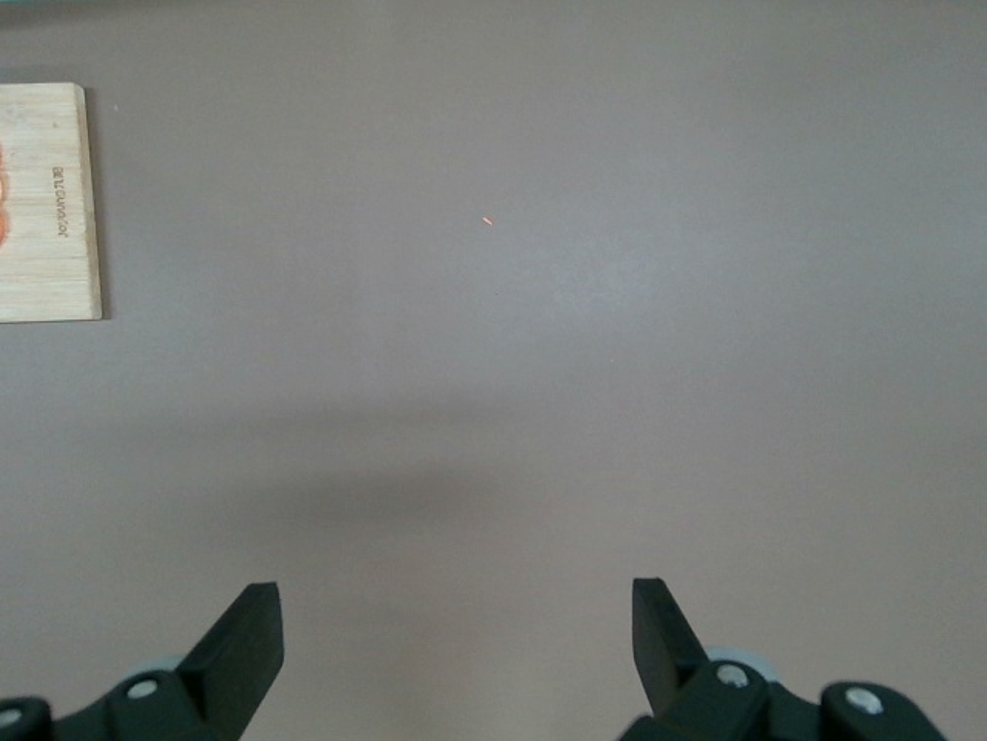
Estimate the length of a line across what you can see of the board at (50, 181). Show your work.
Physical size ≈ 23.9 cm
Edges: (50, 84), (50, 320)
Apparent size = 320 - 84 = 236 px
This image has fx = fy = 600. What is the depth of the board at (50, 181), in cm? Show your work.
Depth = focal length · physical size / apparent size = 600 · 23.9 / 236 = 60.8 cm
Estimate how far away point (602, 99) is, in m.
0.612
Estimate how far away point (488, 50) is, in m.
0.609
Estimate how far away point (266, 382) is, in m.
0.637
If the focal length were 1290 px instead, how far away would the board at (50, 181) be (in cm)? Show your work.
Depth = focal length · physical size / apparent size = 1290 · 23.9 / 236 = 130.6 cm
